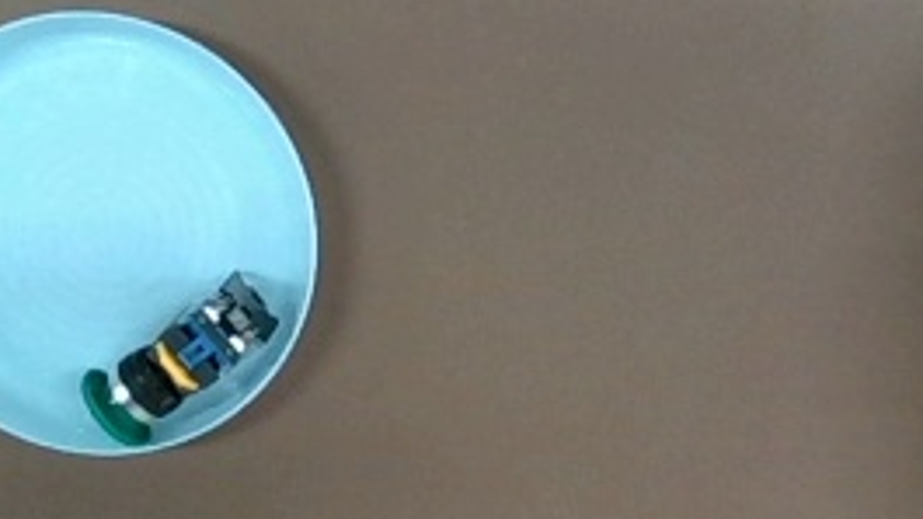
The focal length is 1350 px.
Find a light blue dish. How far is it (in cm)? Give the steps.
Pixel: (85, 168)
Edges: (94, 12), (94, 454)
Size in the image = 454 - 12 = 442 px
Real size ≈ 18.3 cm
Distance = focal length * real size / size in the image = 1350 * 18.3 / 442 = 55.9 cm
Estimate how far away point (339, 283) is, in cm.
57.1
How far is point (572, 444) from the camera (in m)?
0.582
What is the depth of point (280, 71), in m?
0.555
